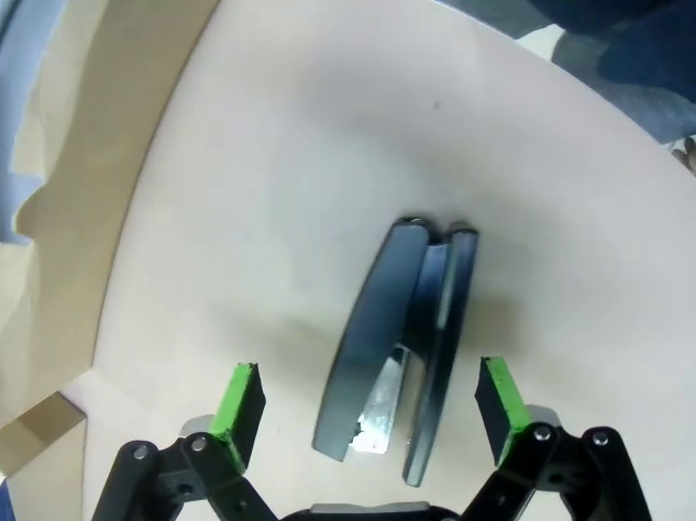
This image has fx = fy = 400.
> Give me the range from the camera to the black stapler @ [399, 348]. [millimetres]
156
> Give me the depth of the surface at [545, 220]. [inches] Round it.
6
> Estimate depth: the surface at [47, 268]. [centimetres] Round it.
14
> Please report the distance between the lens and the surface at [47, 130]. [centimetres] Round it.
11
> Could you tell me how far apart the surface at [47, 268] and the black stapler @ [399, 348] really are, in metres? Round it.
0.16
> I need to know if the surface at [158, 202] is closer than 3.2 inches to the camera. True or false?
False
